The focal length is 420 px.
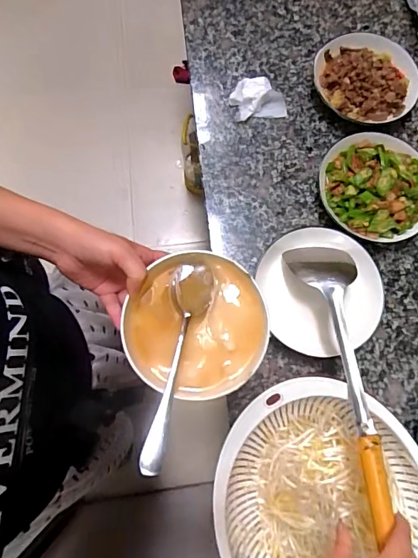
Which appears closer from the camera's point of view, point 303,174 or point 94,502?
point 303,174

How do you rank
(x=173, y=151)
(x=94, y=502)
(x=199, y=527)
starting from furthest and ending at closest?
1. (x=173, y=151)
2. (x=94, y=502)
3. (x=199, y=527)

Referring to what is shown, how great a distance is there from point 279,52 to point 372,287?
0.43m

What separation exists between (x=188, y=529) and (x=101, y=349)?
1.802 feet

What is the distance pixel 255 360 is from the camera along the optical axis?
411 mm

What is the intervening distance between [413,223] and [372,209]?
7.1cm

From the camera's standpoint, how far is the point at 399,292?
61.9 cm

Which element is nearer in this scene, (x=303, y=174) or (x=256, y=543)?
(x=256, y=543)

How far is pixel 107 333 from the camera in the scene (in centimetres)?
62.3

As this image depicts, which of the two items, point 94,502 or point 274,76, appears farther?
point 94,502

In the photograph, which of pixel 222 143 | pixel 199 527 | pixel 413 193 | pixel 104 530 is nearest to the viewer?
pixel 413 193

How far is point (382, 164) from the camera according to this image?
1.961 ft

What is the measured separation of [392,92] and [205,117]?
0.31 m

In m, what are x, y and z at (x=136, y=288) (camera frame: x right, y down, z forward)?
(-0.067, 0.005, 0.411)

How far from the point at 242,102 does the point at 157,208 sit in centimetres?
89.2

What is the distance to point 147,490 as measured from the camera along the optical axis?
1.26 metres

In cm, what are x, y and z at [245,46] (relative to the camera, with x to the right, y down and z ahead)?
(6.4, -40.5, 67.8)

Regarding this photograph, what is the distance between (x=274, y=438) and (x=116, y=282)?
0.921ft

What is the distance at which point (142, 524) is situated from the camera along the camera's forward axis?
101.9 centimetres

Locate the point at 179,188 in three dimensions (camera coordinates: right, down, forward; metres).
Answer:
(-0.100, -0.321, 1.447)

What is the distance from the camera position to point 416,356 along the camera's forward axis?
23.86 inches

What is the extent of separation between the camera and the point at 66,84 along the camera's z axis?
5.490 ft

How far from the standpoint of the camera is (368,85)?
2.082ft
